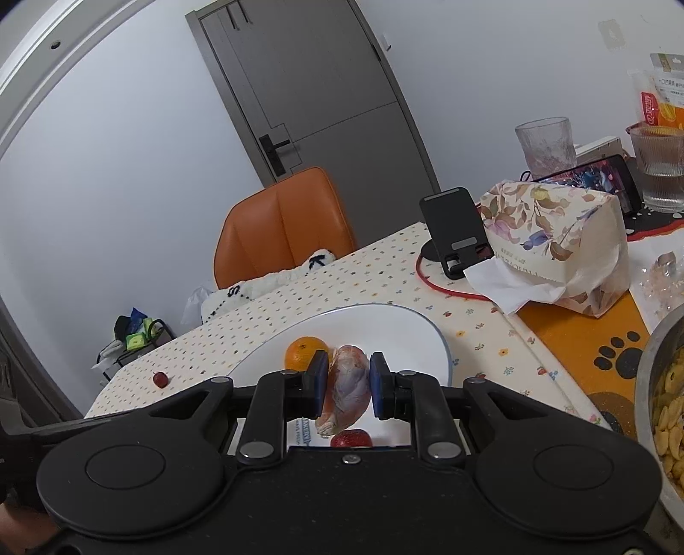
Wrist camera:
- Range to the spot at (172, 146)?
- Around 1.43 m.
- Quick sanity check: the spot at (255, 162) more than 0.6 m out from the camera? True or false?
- True.
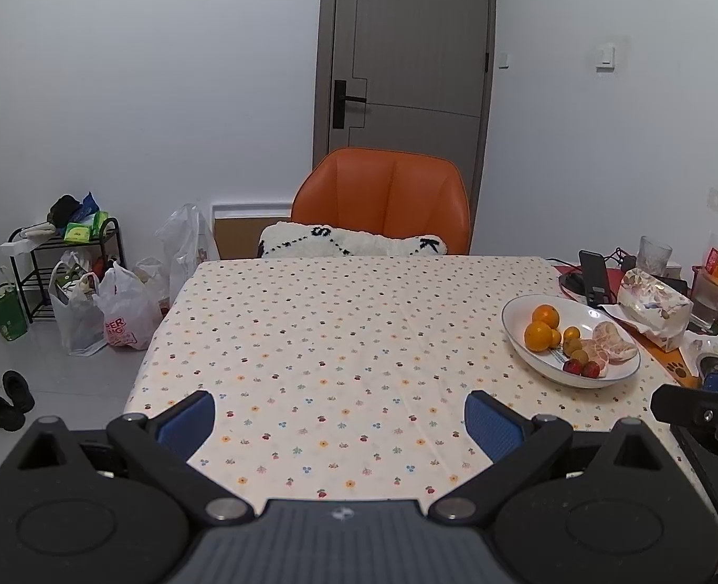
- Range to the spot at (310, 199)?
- Around 1.01 m.
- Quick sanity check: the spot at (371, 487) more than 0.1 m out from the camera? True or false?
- True.
